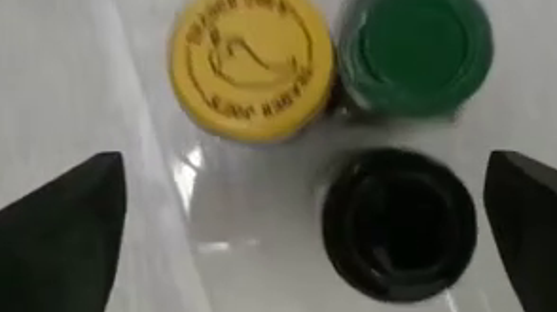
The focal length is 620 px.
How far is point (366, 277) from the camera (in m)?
0.18
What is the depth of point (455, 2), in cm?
18.0
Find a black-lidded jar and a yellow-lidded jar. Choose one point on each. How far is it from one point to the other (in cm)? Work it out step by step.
Black-lidded jar: pixel (398, 224), depth ≈ 18.2 cm
Yellow-lidded jar: pixel (252, 57), depth ≈ 18.2 cm
Gap in the image plane ≈ 6.5 cm
Depth gap = 18.2 - 18.2 = 0.0 cm
Distance = √(gap in the image plane² + depth gap²) = √(6.5² + 0.0²) = 6.5 cm
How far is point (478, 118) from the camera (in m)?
0.28
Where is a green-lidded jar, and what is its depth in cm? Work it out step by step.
Pixel: (413, 44)
Opposite edges: (336, 44), (493, 44)
Size in pixels = 493 - 336 = 157 px
True size ≈ 4.5 cm
Depth = focal length · true size / size in pixels = 620 · 4.5 / 157 = 17.8 cm
